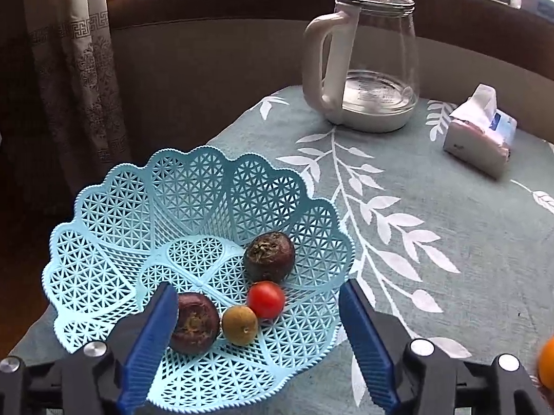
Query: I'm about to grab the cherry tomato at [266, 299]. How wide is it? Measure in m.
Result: Roughly 0.026 meters.
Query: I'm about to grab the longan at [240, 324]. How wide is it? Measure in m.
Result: Roughly 0.024 meters.
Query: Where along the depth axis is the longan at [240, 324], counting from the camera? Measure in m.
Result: Maybe 0.195 meters.
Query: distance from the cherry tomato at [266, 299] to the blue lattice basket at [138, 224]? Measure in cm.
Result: Close to 12.7 centimeters.
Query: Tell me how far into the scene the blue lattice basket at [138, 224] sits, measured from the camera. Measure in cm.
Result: Somewhere near 25.6 centimeters.
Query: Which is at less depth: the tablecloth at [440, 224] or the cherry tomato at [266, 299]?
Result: That's the cherry tomato.
